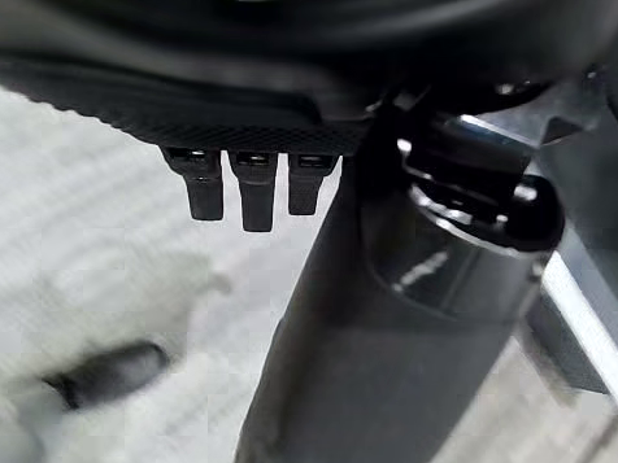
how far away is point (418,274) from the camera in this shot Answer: About 6.3 centimetres
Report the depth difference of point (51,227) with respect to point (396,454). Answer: About 47.0 centimetres
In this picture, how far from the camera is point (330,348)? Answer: About 7.4 centimetres
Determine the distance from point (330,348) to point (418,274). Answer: About 2.3 centimetres
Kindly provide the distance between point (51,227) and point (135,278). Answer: About 13.1 centimetres
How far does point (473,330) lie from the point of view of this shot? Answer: About 6.5 centimetres
